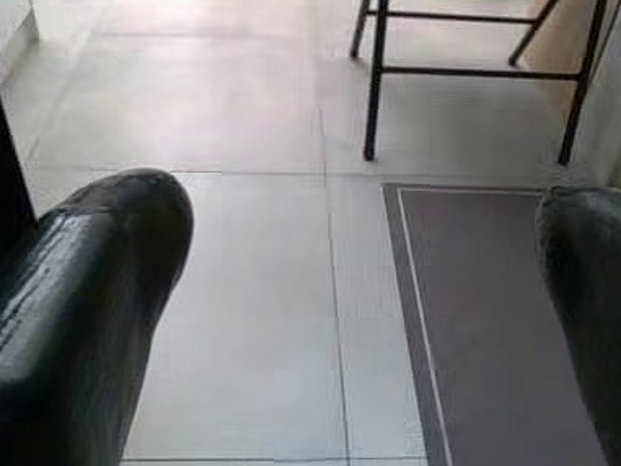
The distance from the camera to pixel column 75, row 245 is 0.071 m.
Relative to the camera, pixel column 603, row 409 sits at a depth of 0.083 m.
The distance between the camera and pixel column 592, row 365 comes out to 0.085 m.
The distance between the camera and pixel column 341, row 391 comes out to 0.987 m.
distance from pixel column 75, row 245 to pixel column 238, row 424 is roughly 0.916 m
From the lens, pixel column 297, row 442 is about 0.934 m away.
Pixel column 232, row 461 is at a depth of 0.916 m.
The estimated distance from pixel column 592, row 365 to pixel column 297, row 442 is 0.892 m.
